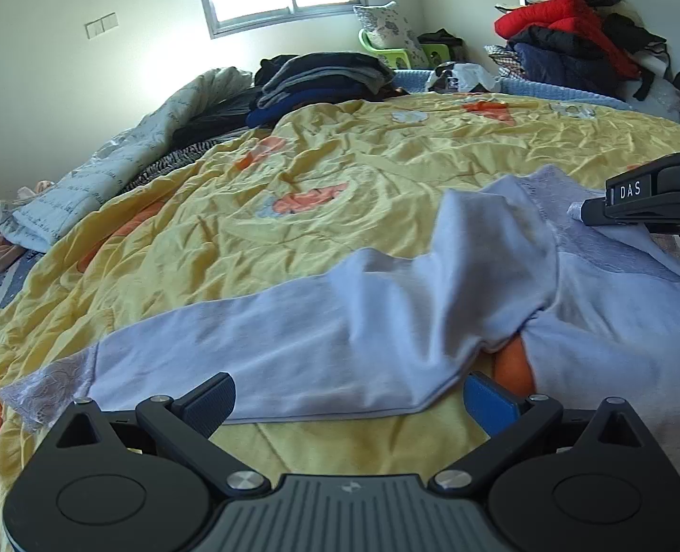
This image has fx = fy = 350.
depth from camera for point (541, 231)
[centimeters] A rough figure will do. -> 23 cm
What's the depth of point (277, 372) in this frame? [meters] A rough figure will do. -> 0.18 m
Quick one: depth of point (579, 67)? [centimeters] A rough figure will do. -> 100 cm
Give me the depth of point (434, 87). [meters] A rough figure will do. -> 0.75 m
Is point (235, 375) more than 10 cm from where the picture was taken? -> Yes
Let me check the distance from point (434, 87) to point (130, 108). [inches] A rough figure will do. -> 62 in
